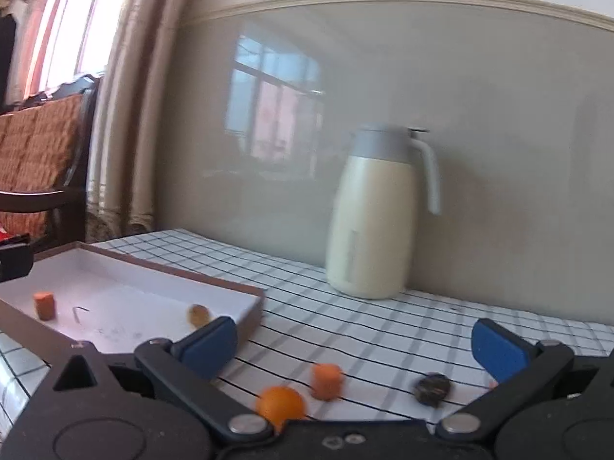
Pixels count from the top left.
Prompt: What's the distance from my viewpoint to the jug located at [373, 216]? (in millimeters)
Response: Around 536 millimeters.

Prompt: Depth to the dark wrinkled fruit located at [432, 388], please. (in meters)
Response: Looks like 0.297 meters.

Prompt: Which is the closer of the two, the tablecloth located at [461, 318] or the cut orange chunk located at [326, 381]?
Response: The cut orange chunk is the nearer one.

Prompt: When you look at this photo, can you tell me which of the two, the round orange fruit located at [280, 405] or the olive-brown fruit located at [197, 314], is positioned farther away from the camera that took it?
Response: The olive-brown fruit lies farther out.

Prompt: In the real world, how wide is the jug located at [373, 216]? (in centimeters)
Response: About 13.4 centimeters.

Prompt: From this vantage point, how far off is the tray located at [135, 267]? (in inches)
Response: Depth: 16.9 inches.

